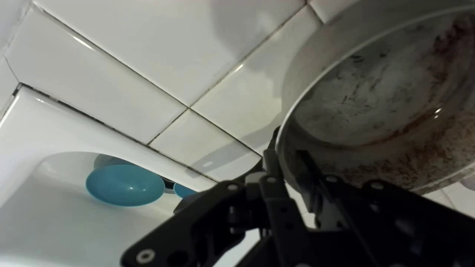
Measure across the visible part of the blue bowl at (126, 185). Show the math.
Physical span ≈ 14.6 cm
Opposite edges: (85, 185), (164, 185)
Apparent span = 164 − 85 = 79 px
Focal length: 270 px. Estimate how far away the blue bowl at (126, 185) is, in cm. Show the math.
Depth = focal length × physical span / apparent span = 270 × 14.6 / 79 = 49.9 cm
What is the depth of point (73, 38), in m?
0.17
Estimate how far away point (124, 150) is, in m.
0.24
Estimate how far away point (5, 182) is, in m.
0.25
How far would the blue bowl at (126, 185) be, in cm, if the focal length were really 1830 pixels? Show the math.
Depth = focal length × physical span / apparent span = 1830 × 14.6 / 79 = 338.2 cm
